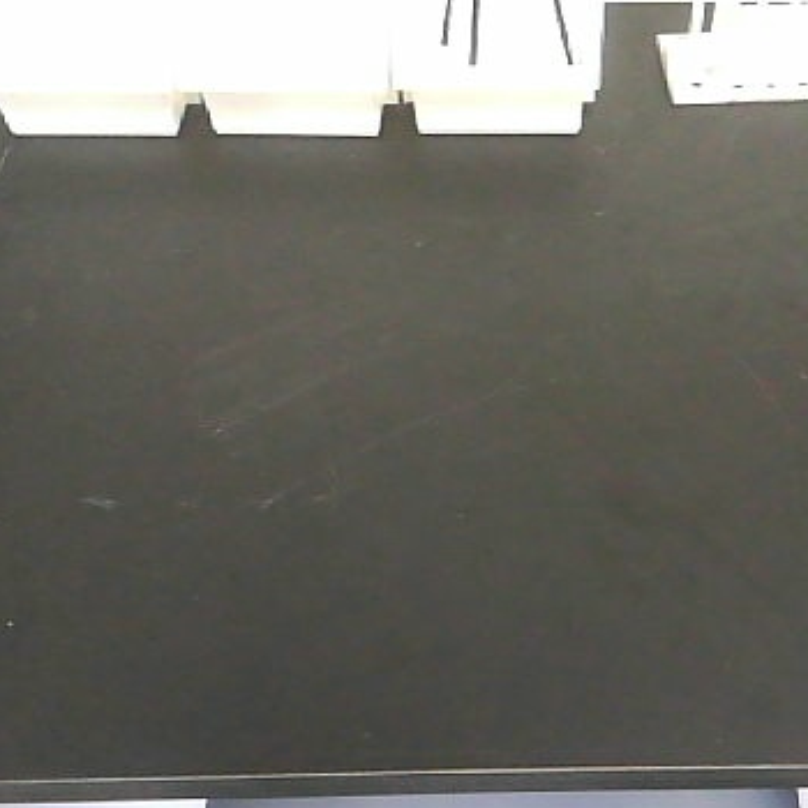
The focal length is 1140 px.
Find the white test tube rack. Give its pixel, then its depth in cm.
(760, 47), 93.9 cm
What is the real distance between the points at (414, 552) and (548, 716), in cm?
12.8
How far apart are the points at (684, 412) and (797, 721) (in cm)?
21.9
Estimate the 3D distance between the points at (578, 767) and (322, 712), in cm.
13.2
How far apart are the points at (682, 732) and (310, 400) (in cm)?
31.6
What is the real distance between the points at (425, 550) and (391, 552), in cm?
1.9
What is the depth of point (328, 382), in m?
0.73
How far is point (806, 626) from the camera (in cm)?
60.9
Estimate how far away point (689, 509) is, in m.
0.66
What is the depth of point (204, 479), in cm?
67.4
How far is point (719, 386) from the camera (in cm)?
72.6
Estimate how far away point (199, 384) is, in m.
0.73
